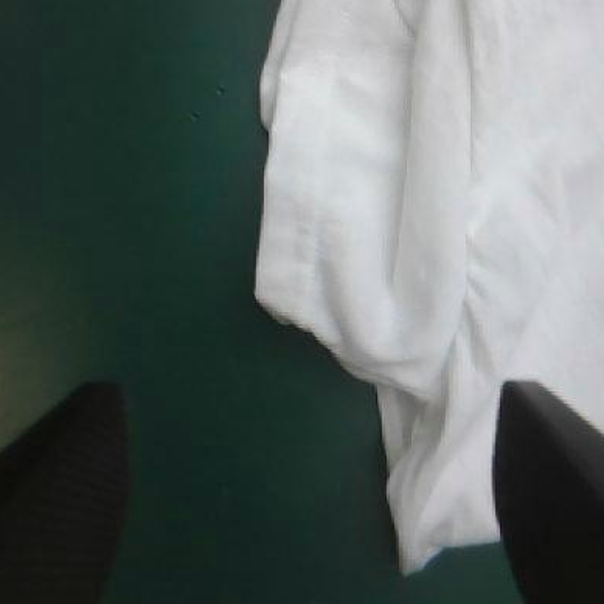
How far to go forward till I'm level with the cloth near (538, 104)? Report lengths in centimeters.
17.3
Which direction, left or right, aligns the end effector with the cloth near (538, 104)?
right
